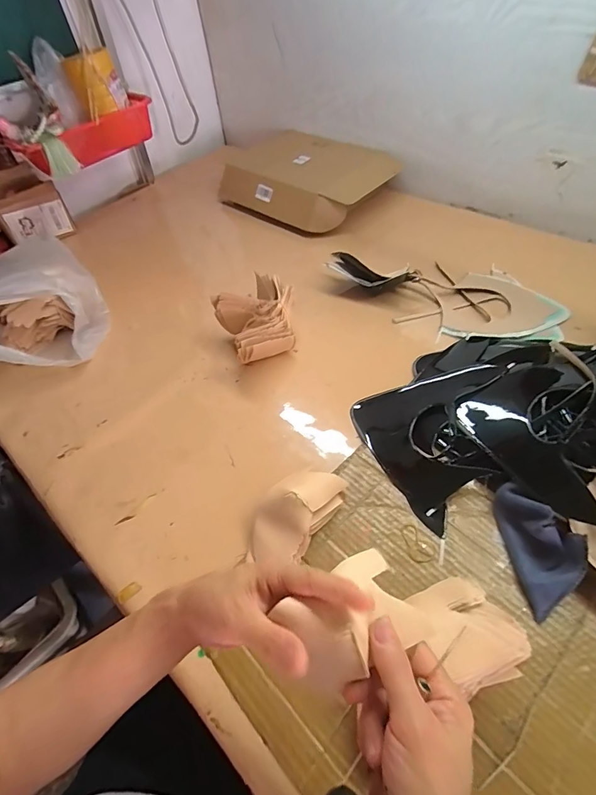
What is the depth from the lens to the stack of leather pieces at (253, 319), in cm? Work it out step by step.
Edge pixels: (254, 273), (294, 345)
Real size across the view: about 13.9 cm
Size in pixels = sqrt((294 - 254)^2 + (345 - 273)^2) = 82 px
Focal length: about 400 px
Depth = focal length * real size / size in pixels = 400 * 13.9 / 82 = 67.8 cm
